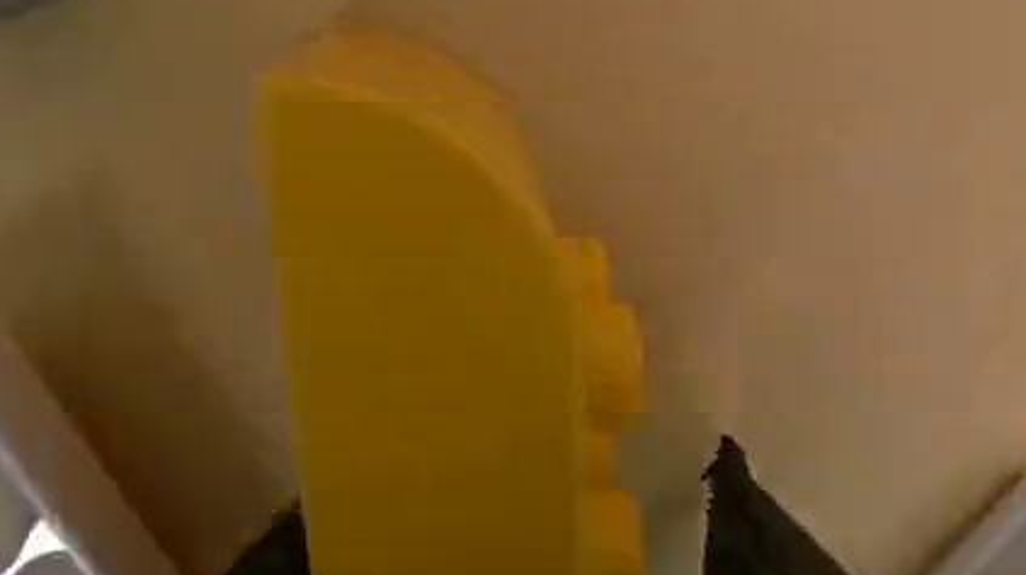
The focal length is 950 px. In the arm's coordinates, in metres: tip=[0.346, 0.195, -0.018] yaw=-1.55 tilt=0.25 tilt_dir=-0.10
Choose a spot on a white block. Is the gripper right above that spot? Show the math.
White block: at (83, 474)
Where the gripper would land: (530, 532)
Gap right in the image ≈ -0.044 m
Gap up in the image ≈ 0.007 m
Image right, in the arm's axes = (cos(yaw), sin(yaw)) = (cos(-1.55), sin(-1.55)) = (0.021, -1.000)
Image up, in the arm's axes = (-sin(yaw), cos(yaw)) = (1.000, 0.021)
Move = gap right * image right + gap up * image up = -0.044 * (0.021, -1.000) + 0.007 * (1.000, 0.021) = (0.006, 0.044) m
Goal = tip + move = (0.346, 0.195) + (0.006, 0.044) = (0.352, 0.239) m
Length of the move = sqrt(0.006^2 + 0.044^2) = 0.044 m
Lined up (within 0.02 m)? 0.044 >= 0.02, so no
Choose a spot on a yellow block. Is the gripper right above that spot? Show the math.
Yellow block: at (418, 396)
Where the gripper would land: (530, 532)
Gap right in the image ≈ -0.009 m
Gap up in the image ≈ 0.025 m
Image right, in the arm's axes = (cos(yaw), sin(yaw)) = (cos(-1.55), sin(-1.55)) = (0.021, -1.000)
Image up, in the arm's axes = (-sin(yaw), cos(yaw)) = (1.000, 0.021)
Move = gap right * image right + gap up * image up = -0.009 * (0.021, -1.000) + 0.025 * (1.000, 0.021) = (0.025, 0.010) m
Goal = tip + move = (0.346, 0.195) + (0.025, 0.010) = (0.371, 0.205) m
Length of the move = sqrt(0.025^2 + 0.010^2) = 0.027 m
Lined up (within 0.02 m)? 0.027 >= 0.02, so no
